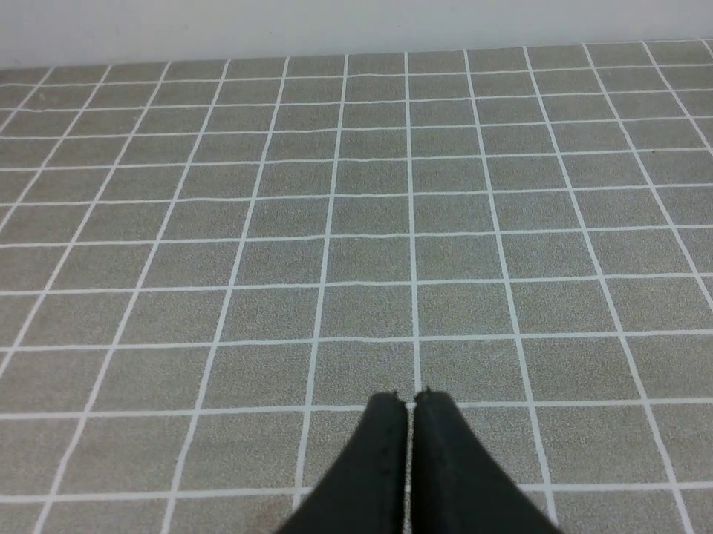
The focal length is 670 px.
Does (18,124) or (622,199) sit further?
(18,124)

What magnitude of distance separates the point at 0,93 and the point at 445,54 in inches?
13.33

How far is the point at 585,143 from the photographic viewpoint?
43.4 centimetres

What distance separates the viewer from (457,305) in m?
0.329

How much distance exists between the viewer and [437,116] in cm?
46.8

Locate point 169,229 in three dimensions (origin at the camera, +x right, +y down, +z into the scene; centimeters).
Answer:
(-10.5, -2.1, 38.4)

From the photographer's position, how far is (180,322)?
0.330 metres

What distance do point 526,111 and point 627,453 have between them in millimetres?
277

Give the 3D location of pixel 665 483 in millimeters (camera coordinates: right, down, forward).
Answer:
(118, 83, 252)

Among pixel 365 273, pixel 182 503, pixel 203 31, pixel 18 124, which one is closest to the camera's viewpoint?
pixel 182 503

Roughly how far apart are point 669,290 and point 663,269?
0.61 inches

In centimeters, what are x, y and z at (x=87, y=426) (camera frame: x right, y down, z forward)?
(-11.2, 6.6, 28.7)

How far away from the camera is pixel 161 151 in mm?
447

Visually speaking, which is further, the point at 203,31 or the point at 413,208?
the point at 203,31

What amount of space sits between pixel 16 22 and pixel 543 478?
50.5cm

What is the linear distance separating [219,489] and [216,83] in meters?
0.345

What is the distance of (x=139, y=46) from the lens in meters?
0.545

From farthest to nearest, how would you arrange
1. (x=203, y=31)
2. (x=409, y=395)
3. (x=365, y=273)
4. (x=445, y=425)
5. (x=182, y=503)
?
(x=203, y=31)
(x=365, y=273)
(x=409, y=395)
(x=182, y=503)
(x=445, y=425)

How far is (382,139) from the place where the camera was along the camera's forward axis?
0.449 metres

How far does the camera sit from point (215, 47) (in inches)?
21.60

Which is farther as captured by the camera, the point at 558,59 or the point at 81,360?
the point at 558,59

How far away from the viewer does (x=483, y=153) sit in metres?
0.430

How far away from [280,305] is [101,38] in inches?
12.90
